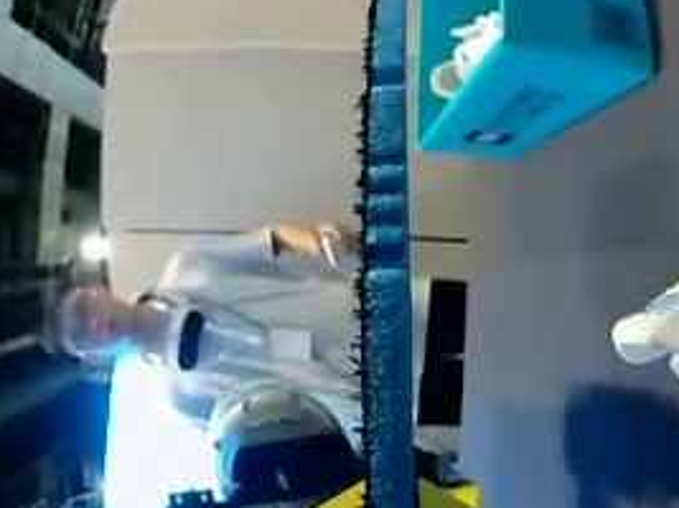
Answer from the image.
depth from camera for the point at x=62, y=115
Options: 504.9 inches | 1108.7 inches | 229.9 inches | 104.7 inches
229.9 inches
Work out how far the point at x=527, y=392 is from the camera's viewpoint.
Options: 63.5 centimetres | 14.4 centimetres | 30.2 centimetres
63.5 centimetres
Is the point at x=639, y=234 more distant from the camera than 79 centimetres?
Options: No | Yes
No
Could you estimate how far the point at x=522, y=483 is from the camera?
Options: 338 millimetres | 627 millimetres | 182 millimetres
627 millimetres
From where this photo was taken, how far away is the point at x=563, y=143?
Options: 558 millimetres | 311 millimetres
558 millimetres
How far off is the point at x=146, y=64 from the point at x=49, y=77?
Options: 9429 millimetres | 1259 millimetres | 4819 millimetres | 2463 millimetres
4819 millimetres
